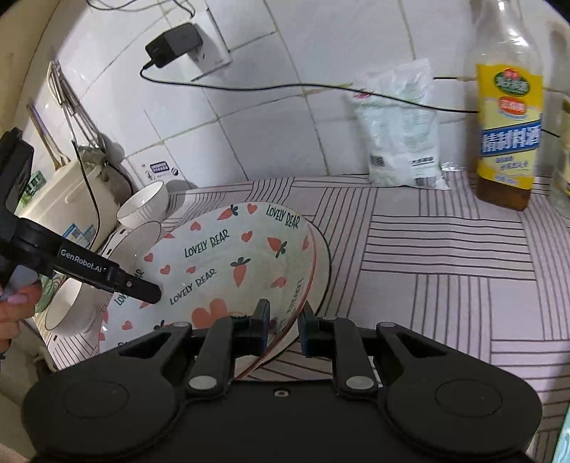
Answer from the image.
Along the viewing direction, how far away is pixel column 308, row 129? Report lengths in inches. Around 13.5 inches.
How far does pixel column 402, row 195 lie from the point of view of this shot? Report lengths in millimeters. Around 293 millimeters.
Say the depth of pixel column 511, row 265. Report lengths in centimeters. Around 18.0 centimeters.
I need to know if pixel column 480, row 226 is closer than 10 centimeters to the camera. No.
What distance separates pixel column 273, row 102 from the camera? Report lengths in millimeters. Around 328 millimeters.
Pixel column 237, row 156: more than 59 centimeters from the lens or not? No.
